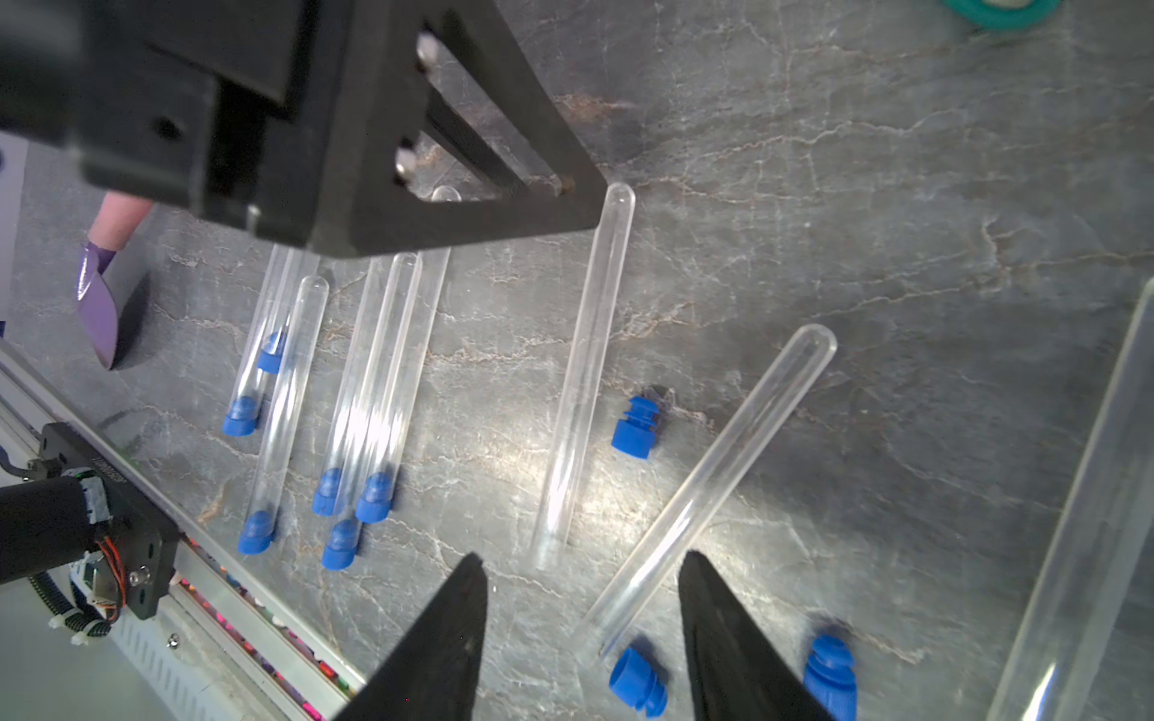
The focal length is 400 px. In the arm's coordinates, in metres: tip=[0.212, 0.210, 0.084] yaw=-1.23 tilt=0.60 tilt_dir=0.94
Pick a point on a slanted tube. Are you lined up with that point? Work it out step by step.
Slanted tube: at (712, 492)
Spot straight below the gripper: (649, 489)
Error right in the image ≈ 0.024 m
Error up in the image ≈ 0.002 m
Image right, in the arm's axes = (cos(yaw), sin(yaw)) = (cos(-1.23), sin(-1.23)) = (0.334, -0.942)
Image up, in the arm's axes = (-sin(yaw), cos(yaw)) = (0.942, 0.334)
Move = error right · image right + error up · image up = 0.024 · (0.334, -0.942) + 0.002 · (0.942, 0.334) = (0.010, -0.022) m
New position = tip + move = (0.212, 0.210) + (0.010, -0.022) = (0.222, 0.188) m
Length of the move = √(0.010² + (-0.022)²) = 0.024 m
Lined up (within 0.02 m)? 0.024 ≥ 0.02, so no
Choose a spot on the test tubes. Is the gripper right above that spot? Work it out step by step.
Test tubes: at (586, 375)
Spot straight below the gripper: (649, 489)
Error right in the image ≈ -0.027 m
Error up in the image ≈ 0.044 m
Image right, in the arm's axes = (cos(yaw), sin(yaw)) = (cos(-1.23), sin(-1.23)) = (0.334, -0.942)
Image up, in the arm's axes = (-sin(yaw), cos(yaw)) = (0.942, 0.334)
Move = error right · image right + error up · image up = -0.027 · (0.334, -0.942) + 0.044 · (0.942, 0.334) = (0.032, 0.040) m
New position = tip + move = (0.212, 0.210) + (0.032, 0.040) = (0.244, 0.250) m
Length of the move = √(0.032² + 0.040²) = 0.051 m
Lined up (within 0.02 m)? 0.051 ≥ 0.02, so no
